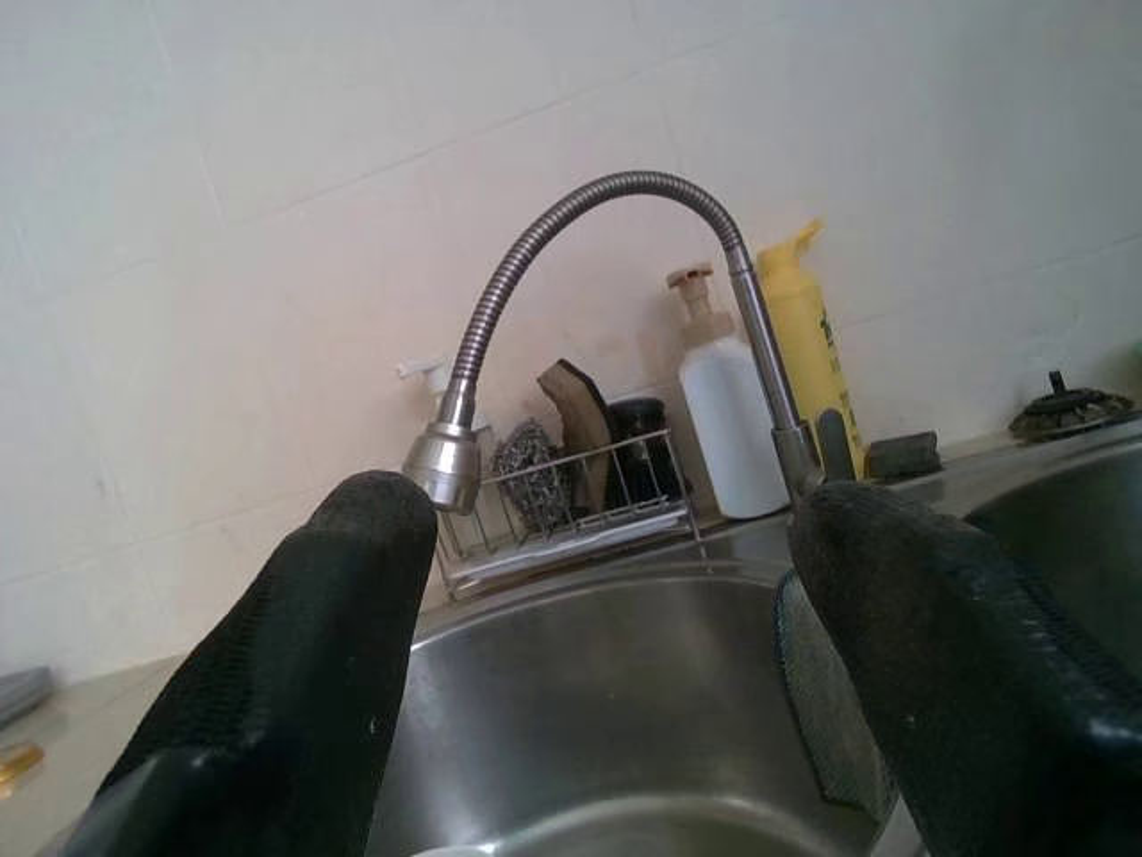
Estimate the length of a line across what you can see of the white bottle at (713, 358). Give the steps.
True size ≈ 18.7 cm
Endpoints: (686, 267), (759, 514)
Size in pixels = √((759 - 686)² + (514 - 267)²) = 258 px
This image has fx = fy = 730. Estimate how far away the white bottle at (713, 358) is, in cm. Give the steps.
Depth = focal length × true size / size in pixels = 730 × 18.7 / 258 = 52.9 cm
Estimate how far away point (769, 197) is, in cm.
55.9
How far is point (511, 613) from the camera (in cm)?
51.9
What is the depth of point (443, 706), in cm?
49.9
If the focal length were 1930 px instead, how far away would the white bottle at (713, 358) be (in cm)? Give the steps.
Depth = focal length × true size / size in pixels = 1930 × 18.7 / 258 = 139.9 cm
